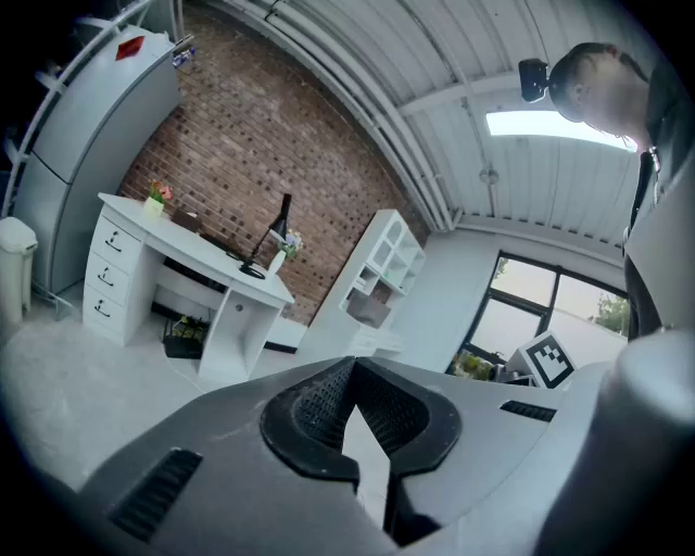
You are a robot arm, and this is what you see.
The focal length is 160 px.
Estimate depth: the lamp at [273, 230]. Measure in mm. About 888 mm from the camera.
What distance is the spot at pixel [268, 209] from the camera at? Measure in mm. 1209 mm or so.
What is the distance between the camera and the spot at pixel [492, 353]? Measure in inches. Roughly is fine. 63 in.
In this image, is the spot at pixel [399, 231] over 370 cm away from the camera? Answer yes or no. No.
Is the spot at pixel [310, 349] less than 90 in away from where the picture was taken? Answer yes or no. Yes.
